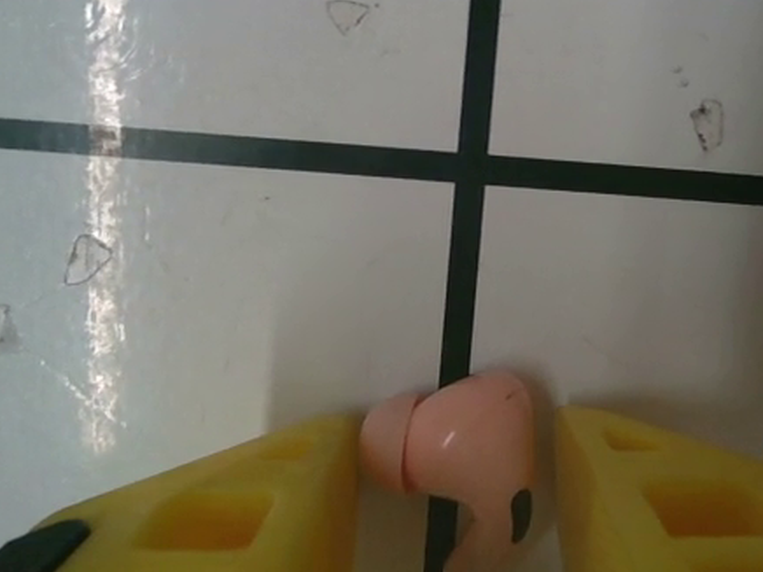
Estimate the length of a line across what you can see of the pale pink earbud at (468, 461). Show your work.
Physical span ≈ 2.1 cm
Edges: (424, 398), (523, 538)
Span in the image = √((523 − 424)² + (538 − 398)²) = 171 px
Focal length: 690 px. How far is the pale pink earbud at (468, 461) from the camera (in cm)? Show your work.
Distance from the camera = focal length × physical span ÷ span in the image = 690 × 2.1 ÷ 171 = 8.5 cm
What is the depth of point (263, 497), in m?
0.069
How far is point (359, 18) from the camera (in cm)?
8.7
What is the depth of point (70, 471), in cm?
9.5
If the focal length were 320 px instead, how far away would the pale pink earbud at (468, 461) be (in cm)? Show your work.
Distance from the camera = focal length × physical span ÷ span in the image = 320 × 2.1 ÷ 171 = 3.9 cm
